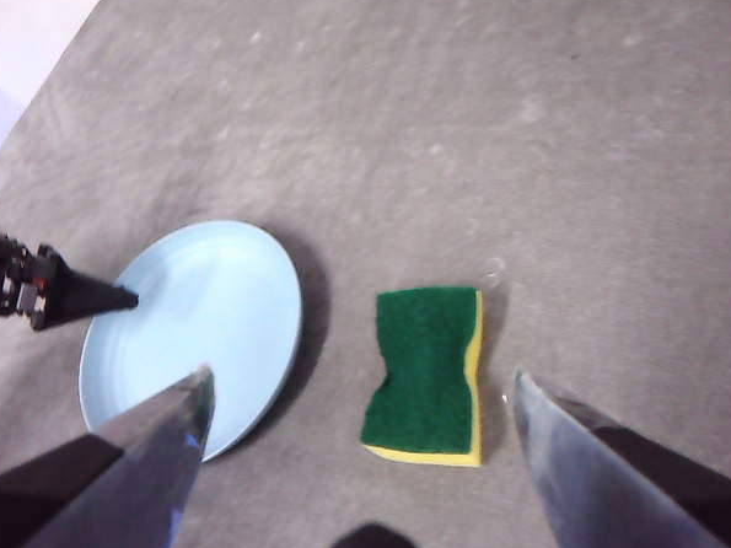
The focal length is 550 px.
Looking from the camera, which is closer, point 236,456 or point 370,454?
point 370,454

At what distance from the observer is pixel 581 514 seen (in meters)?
0.10

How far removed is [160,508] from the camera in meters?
0.10

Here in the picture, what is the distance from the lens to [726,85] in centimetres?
36.1

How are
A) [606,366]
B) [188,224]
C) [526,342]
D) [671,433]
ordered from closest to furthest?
[671,433]
[606,366]
[526,342]
[188,224]

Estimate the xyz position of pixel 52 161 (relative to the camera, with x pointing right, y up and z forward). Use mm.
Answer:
(-417, 150, 741)

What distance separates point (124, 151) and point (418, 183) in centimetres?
41.0

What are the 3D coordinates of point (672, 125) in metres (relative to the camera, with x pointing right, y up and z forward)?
(0.200, 0.097, 0.364)

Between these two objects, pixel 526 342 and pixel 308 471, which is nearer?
pixel 526 342

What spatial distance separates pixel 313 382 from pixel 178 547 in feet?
0.47

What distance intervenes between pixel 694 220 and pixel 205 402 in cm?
31.5

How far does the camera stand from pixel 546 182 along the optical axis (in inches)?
15.25

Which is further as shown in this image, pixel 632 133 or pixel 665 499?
pixel 632 133

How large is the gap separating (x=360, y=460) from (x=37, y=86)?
2.862 feet

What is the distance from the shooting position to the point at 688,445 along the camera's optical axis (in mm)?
279

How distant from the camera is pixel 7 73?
865 mm

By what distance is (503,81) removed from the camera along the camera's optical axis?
0.45 meters

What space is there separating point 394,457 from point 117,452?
258 mm

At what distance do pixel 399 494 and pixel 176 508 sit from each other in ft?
0.80

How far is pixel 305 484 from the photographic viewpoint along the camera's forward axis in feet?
1.19

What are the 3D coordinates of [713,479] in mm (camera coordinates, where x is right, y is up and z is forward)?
(53, -31, 84)

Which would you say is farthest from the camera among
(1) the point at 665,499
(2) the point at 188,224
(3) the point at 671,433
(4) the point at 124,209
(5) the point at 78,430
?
(4) the point at 124,209

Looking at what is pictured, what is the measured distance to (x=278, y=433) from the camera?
390 millimetres
